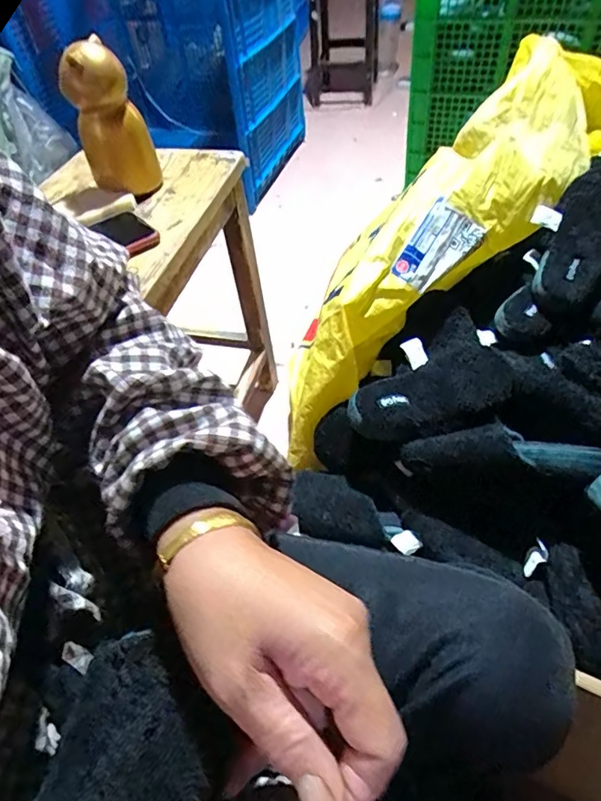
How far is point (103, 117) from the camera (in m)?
0.55
